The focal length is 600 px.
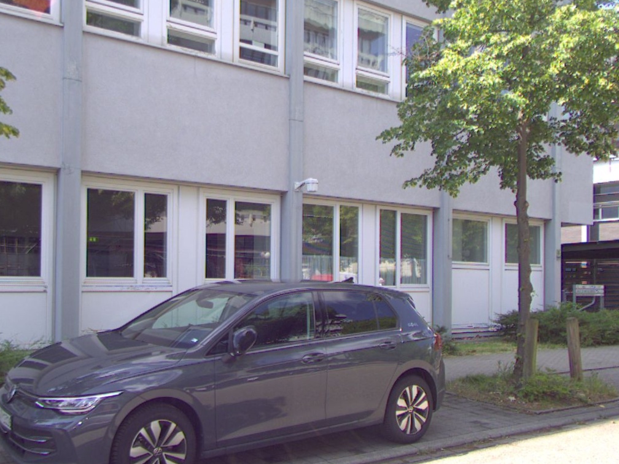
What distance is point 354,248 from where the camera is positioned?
13.7 meters

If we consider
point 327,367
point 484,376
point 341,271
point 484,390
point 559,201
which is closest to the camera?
point 327,367

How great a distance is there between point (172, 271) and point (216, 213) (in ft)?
11.7

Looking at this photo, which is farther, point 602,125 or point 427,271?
point 427,271

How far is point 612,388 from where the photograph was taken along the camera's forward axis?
8.54 meters

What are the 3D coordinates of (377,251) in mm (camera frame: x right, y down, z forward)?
(1530, 446, 14398)

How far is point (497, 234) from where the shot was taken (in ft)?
56.1

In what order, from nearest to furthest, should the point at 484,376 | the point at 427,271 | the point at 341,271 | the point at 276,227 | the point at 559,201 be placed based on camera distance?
the point at 484,376 → the point at 276,227 → the point at 341,271 → the point at 427,271 → the point at 559,201

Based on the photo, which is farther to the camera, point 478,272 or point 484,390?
point 478,272

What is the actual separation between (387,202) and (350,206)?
98 centimetres

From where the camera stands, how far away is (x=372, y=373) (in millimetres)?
5356

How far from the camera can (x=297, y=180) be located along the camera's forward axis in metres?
12.2

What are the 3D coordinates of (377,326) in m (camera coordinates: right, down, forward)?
(0.61, 0.85, 5.71)

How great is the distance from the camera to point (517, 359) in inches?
329

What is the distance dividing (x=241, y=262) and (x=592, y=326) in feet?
26.2

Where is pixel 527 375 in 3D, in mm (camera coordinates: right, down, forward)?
(2639, 1712, 7888)

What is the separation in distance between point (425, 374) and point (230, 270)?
6334mm

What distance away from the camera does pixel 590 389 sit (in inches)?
323

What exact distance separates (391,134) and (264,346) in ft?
15.4

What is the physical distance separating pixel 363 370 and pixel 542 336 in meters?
10.4

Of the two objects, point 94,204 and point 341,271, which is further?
point 94,204

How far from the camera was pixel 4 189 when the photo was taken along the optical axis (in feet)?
50.3

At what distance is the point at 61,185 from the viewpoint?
9.28 meters
